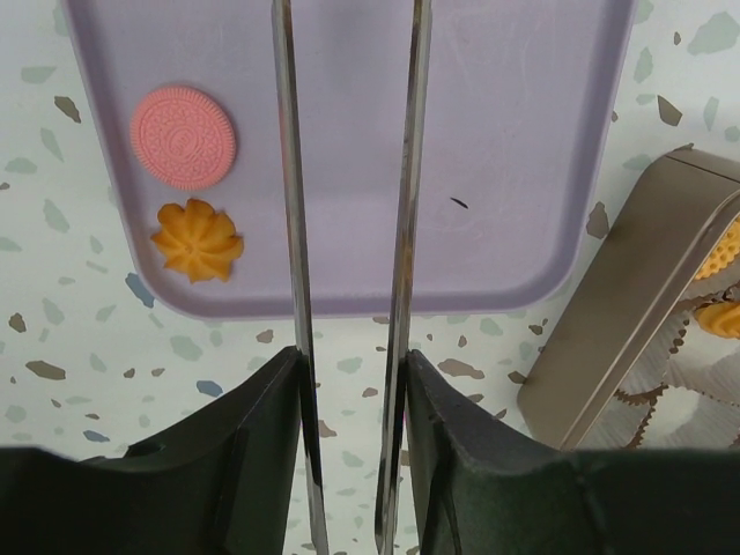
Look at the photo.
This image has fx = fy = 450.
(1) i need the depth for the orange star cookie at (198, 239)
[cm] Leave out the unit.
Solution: 21.3
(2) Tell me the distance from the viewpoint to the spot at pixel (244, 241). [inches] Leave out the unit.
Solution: 8.9
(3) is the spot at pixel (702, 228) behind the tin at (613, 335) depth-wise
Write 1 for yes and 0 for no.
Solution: 0
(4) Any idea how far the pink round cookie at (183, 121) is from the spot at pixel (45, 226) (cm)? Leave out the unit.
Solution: 9.4
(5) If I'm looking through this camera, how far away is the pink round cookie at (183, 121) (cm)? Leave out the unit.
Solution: 19.2
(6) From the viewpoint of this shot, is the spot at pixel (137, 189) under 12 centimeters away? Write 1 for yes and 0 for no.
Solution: 0
